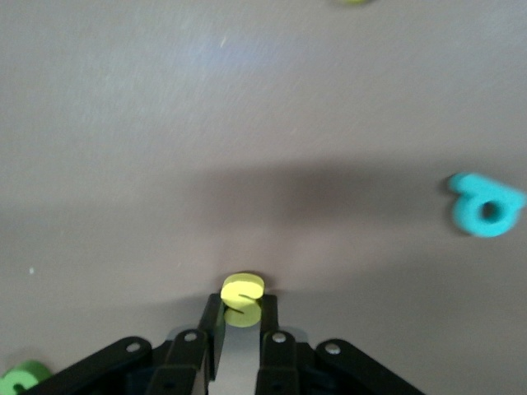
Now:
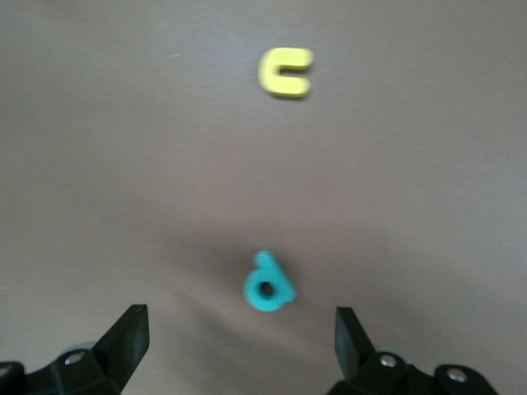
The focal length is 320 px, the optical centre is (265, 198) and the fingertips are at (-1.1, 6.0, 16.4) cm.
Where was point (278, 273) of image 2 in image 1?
[500, 188]
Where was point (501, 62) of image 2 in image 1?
out of view
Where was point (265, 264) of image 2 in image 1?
[477, 186]
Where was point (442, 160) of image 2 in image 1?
out of view
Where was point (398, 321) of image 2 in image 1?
out of view
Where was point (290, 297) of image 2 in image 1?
[522, 203]
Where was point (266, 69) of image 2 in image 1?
out of view
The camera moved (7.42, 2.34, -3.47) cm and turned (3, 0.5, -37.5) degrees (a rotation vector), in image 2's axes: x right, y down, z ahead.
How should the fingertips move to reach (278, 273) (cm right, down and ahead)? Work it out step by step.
Same point in image 1: (500, 188)
Lens distortion: small
Without the rotation = (500, 188) rotated by (-3, -0.5, 37.5) degrees = (451, 349)
Parallax in x = 451 - 278 = 173 px
Pixels from centre = 451 - 265 = 186 px
Depth = (focal length * move right - pixels from centre * move ahead) / parallax = (320 * 7.42 - 186 * (-3.47)) / 173 = (2374.4 - (-645.42)) / 173 = 3019.82 / 173 = 17.5 cm
Right of the camera = (x - centre x) * depth / focal length = (278 - 265) * 17.5 / 320 = 0.7 cm
Down from the camera = (y - centre y) * depth / focal length = (273 - 198) * 17.5 / 320 = 4.1 cm
From the fingertips = (right, down, depth) - fingertips = (0.7, 4.1, 17.5) - (-1.1, 6.0, 16.4) = (1.8, -1.9, 1.1) cm
If I closed now, would that point be between the fingertips? maybe
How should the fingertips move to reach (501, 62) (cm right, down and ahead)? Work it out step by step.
Same point in image 1: out of view, so can't triangulate
Depth by eye: about 16.2 cm
Right of the camera: about 12.1 cm
Down from the camera: about -7.0 cm
From the fingertips = (right, down, depth) - fingertips = (12.1, -7.0, 16.2) - (-1.1, 6.0, 16.4) = (13.2, -13.0, -0.2) cm
If I closed now, would that point be between the fingertips? no
